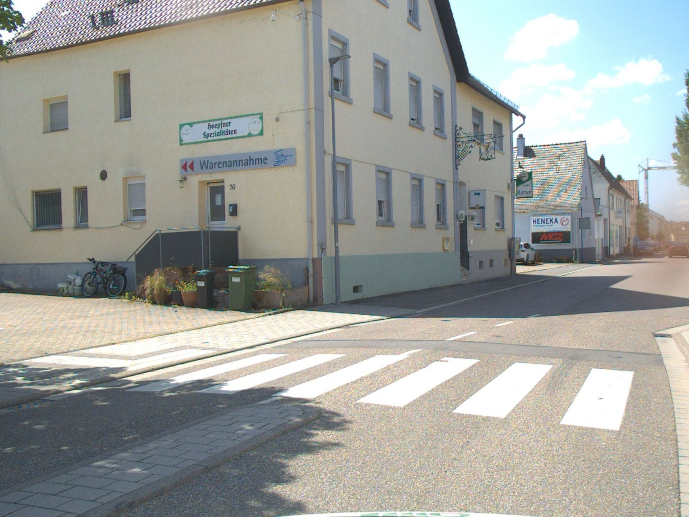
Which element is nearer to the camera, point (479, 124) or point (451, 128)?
point (451, 128)

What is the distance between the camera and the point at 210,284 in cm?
1800

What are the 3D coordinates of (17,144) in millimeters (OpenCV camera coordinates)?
(-11177, -3702, 24321)

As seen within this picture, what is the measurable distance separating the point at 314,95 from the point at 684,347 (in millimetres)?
11513

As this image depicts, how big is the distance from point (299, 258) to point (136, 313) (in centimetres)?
434

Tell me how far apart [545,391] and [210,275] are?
12117 mm

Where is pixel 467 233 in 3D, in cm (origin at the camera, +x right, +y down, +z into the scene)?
(522, -100, 2929)

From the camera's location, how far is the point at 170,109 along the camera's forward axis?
21.0 m

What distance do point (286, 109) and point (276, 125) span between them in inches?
20.1

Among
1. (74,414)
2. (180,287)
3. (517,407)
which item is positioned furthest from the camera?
(180,287)

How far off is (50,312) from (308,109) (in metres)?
8.27

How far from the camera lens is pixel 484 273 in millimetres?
31040

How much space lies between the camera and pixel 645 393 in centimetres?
713

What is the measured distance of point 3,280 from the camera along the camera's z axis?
24691 millimetres

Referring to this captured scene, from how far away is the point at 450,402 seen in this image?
6.82m

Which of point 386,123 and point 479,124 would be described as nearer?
point 386,123

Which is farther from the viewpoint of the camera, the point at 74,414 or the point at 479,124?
the point at 479,124

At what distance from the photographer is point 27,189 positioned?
78.9 ft

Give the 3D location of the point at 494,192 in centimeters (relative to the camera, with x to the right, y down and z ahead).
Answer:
(717, -301, 3293)

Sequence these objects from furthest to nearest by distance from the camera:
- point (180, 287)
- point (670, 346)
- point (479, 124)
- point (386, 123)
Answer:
point (479, 124) → point (386, 123) → point (180, 287) → point (670, 346)

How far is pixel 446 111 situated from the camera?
89.4 ft

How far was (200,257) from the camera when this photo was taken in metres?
18.7

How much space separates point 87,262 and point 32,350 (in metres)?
11.5
